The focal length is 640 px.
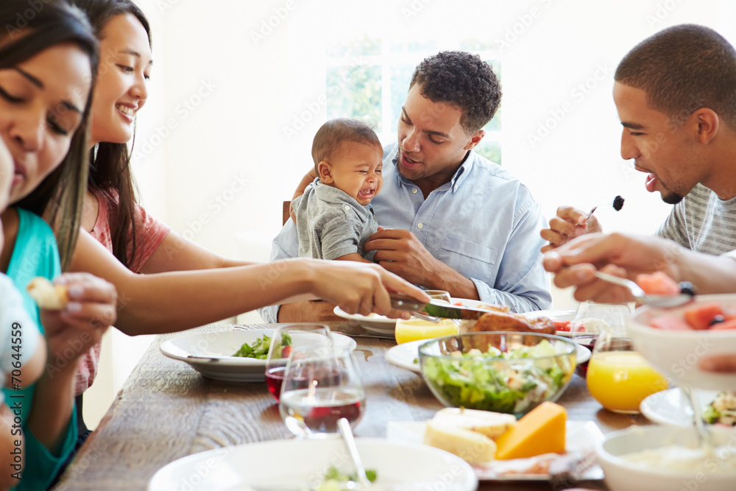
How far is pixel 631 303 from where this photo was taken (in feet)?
4.33

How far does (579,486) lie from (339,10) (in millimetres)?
4131

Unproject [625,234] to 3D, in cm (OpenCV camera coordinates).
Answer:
(41, -2, 102)

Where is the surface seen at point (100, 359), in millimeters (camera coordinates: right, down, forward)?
(-1229, 524, 2951)

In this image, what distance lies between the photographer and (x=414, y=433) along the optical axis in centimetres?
83

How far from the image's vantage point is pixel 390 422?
34.2 inches

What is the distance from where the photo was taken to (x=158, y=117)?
4.02m

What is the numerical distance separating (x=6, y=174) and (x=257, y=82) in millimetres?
3597

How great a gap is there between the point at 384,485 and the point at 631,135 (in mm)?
1610

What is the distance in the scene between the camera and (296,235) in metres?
2.32

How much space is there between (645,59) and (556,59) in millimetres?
2496

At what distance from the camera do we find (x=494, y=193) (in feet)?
7.55

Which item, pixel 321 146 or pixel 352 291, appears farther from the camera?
pixel 321 146

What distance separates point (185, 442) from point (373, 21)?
4.02 m

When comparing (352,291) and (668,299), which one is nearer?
(668,299)

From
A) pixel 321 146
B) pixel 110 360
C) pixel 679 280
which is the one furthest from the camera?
pixel 110 360

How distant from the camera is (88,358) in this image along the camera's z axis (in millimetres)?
1384

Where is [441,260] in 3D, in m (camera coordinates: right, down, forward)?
(0.25, 0.05, 2.21)

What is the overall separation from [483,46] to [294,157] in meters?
1.50

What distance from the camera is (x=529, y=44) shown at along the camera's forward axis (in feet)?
13.9

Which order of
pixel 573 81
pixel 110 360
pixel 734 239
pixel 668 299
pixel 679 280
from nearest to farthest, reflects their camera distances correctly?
1. pixel 668 299
2. pixel 679 280
3. pixel 734 239
4. pixel 110 360
5. pixel 573 81

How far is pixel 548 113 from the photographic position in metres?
4.25

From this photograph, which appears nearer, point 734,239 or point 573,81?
point 734,239
